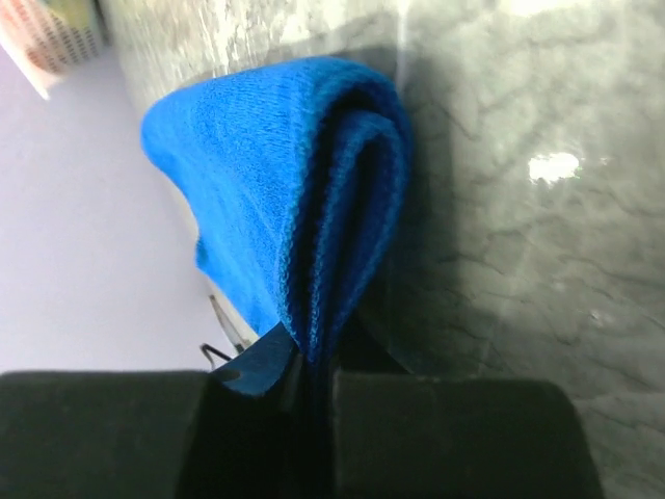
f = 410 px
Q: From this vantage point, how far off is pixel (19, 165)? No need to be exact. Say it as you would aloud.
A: Sixty-three centimetres
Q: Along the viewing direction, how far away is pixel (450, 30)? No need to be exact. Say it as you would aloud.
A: Six centimetres
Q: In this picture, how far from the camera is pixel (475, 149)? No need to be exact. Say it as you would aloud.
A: Seven centimetres
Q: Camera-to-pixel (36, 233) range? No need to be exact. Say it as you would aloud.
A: Sixty-six centimetres
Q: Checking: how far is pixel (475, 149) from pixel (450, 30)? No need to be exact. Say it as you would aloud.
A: Two centimetres
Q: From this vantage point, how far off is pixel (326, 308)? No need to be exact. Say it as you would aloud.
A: Nine centimetres
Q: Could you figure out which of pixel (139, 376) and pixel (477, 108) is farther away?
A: Pixel (477, 108)
